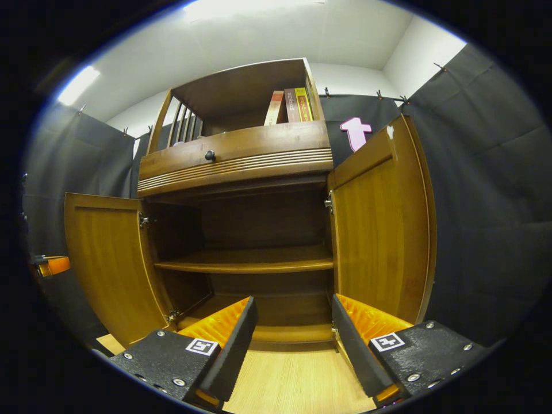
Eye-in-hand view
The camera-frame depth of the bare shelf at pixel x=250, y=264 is 19.4 in.
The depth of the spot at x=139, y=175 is 18.9 in.
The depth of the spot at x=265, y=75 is 25.0 in.
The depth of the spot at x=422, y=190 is 4.7 in.
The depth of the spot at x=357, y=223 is 11.1 in.
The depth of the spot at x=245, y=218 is 33.7 in.
